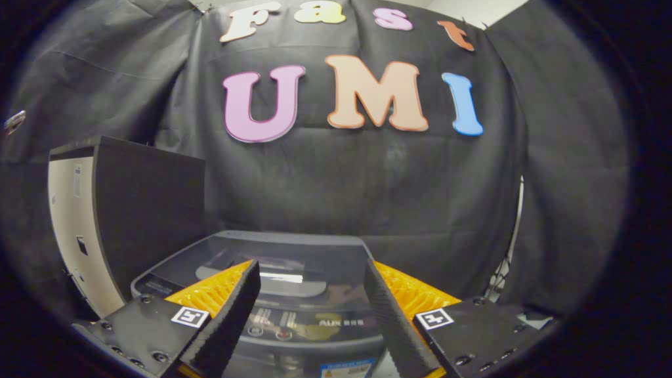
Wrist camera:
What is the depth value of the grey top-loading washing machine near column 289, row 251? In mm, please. 401 mm
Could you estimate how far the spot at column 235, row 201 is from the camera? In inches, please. 25.9 in
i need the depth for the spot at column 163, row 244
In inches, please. 10.6 in
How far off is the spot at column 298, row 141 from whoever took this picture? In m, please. 0.622 m
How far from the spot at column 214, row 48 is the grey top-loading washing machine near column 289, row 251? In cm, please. 92.8 cm
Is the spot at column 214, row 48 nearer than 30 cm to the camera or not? no
